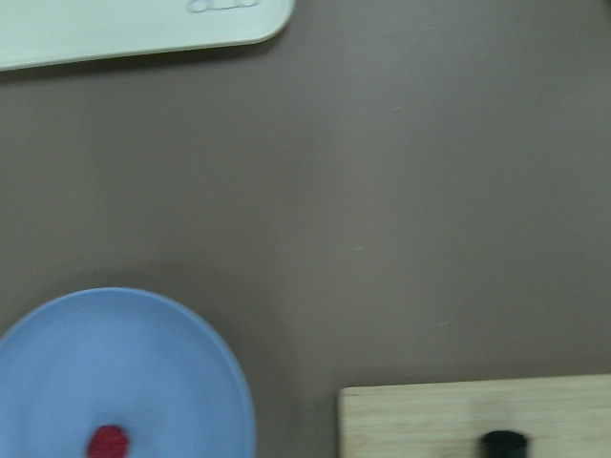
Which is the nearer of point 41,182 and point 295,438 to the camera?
point 295,438

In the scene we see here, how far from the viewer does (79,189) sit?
1.204 feet

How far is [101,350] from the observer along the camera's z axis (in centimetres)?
35.6

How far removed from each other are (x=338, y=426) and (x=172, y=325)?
0.153m

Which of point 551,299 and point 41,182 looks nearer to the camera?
point 551,299

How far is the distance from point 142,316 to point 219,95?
19.0 centimetres

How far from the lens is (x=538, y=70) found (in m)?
0.352

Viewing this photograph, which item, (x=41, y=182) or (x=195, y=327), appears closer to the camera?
(x=195, y=327)

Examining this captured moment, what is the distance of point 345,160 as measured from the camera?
1.171ft

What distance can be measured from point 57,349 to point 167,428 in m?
0.109

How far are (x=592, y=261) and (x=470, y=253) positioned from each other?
0.093 metres

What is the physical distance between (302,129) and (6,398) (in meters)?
0.317

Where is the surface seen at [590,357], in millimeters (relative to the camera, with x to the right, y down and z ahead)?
(217, 99, 336)

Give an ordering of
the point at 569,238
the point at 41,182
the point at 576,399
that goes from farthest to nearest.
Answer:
1. the point at 41,182
2. the point at 569,238
3. the point at 576,399

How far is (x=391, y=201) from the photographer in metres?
0.352

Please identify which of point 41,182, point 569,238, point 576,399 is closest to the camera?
point 576,399

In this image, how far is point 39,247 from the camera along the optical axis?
36.6 centimetres

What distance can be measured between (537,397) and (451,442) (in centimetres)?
7.2

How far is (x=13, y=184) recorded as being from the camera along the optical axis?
1.214 ft

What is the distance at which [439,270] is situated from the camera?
1.137 feet

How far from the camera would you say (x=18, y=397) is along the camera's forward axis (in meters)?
0.348

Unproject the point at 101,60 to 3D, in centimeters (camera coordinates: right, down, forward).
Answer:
(-17.4, -14.2, 37.3)

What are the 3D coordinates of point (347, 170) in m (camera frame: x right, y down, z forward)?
(0.033, -0.046, 0.356)
